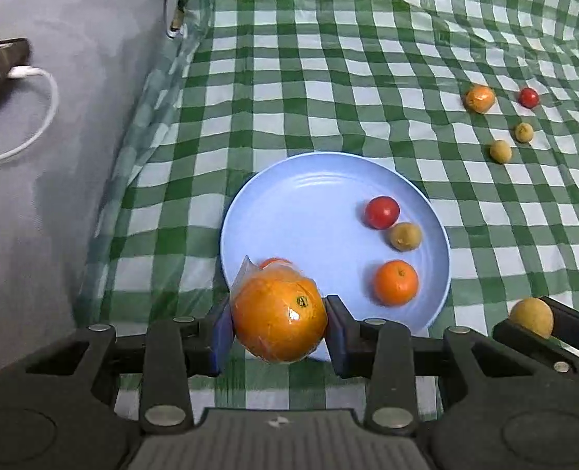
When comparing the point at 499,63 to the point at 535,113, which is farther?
the point at 499,63

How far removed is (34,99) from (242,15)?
387mm

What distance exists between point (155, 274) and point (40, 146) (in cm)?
13.6

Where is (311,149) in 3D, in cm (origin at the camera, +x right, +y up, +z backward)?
(2.3, 8.6, -38.4)

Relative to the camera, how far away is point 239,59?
18.12 inches

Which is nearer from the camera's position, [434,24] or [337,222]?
[337,222]

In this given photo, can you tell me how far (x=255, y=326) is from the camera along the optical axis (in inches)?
4.70

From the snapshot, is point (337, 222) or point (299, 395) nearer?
point (299, 395)

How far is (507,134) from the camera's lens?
43.1 cm

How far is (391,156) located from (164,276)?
0.262 meters

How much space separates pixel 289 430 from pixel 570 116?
2.016 feet

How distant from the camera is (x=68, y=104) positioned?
0.820 ft

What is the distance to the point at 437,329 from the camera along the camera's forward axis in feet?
1.008

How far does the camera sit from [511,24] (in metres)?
0.529

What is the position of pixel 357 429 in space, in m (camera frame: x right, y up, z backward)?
(0.011, -0.033, -0.059)

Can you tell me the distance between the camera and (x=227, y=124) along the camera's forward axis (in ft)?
1.286

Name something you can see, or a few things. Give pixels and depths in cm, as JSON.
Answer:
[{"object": "green checked cloth", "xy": [396, 19], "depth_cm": 51.0}, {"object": "red fruit", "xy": [381, 212], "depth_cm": 33.6}, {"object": "brownish fruit", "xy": [405, 236], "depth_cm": 32.6}, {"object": "grey cushion", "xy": [7, 175], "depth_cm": 19.7}, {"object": "blue plate", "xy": [292, 201], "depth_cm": 35.1}]

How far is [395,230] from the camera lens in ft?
1.087
